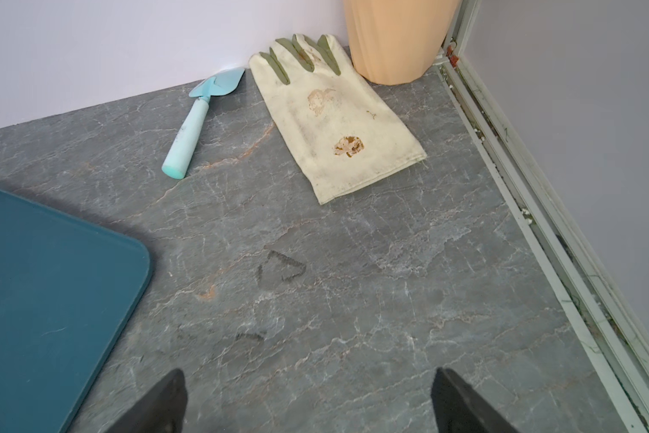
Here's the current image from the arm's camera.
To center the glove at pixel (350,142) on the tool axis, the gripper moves 5 centimeters right and 2 centimeters up.
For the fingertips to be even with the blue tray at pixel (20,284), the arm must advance 19 centimeters.
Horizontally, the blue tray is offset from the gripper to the left.
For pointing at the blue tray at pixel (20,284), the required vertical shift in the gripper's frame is down.
